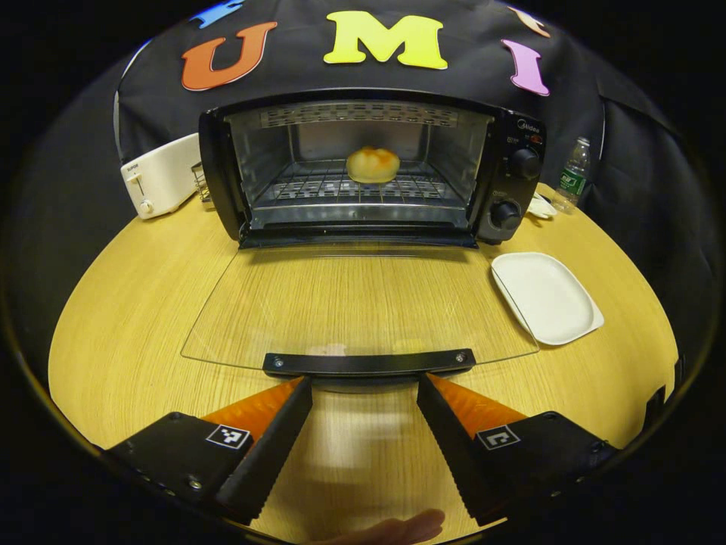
**Question:** distance from camera to the spot at column 235, row 175? Reply in plain English.
**Answer:** The distance between the lens and the spot at column 235, row 175 is 20.1 cm.

**Question:** distance from camera to the spot at column 474, row 286? Reply in plain English.
**Answer:** The distance between the lens and the spot at column 474, row 286 is 22.0 cm.

**Question:** distance from camera to the spot at column 213, row 155? Reply in plain English.
**Answer:** The distance between the lens and the spot at column 213, row 155 is 16.9 cm.

**Question:** distance from camera to the spot at column 492, row 247? Reply in plain English.
**Answer:** The distance between the lens and the spot at column 492, row 247 is 26.5 cm.

